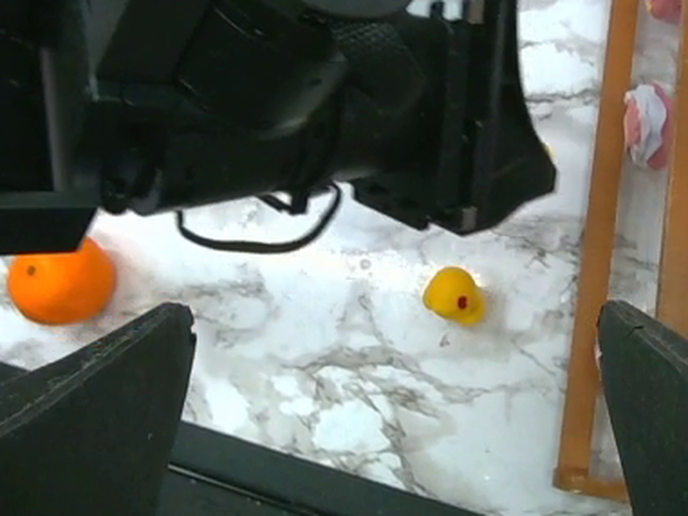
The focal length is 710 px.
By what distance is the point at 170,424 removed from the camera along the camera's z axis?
0.141m

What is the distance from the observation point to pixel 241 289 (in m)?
0.583

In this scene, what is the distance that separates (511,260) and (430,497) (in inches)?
7.02

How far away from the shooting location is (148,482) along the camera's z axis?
0.431 ft

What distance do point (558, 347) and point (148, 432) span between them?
0.410m

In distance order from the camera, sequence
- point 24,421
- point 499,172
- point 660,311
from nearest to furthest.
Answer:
point 24,421 < point 499,172 < point 660,311

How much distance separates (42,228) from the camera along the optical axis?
207 mm

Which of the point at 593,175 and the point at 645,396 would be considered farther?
the point at 593,175

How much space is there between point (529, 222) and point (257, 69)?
14.93 inches

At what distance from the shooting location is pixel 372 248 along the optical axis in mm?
555

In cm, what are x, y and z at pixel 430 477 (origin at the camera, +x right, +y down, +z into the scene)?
(6.2, 15.5, 50.5)

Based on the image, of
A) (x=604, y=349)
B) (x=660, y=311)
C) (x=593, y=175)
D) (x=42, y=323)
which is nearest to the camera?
(x=604, y=349)

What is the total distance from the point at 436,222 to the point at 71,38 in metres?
0.147

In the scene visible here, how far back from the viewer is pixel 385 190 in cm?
29.7

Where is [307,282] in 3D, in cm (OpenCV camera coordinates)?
(-2.7, 1.9, 56.6)

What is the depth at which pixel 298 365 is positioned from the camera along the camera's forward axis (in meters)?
0.554

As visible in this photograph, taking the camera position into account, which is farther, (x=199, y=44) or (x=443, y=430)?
(x=443, y=430)

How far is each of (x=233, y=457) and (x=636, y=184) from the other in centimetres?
36.5

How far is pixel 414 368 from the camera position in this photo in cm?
52.5

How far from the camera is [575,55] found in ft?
1.753

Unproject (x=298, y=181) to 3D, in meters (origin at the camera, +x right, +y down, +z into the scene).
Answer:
(-0.015, -0.027, 0.247)

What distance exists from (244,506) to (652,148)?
388 mm
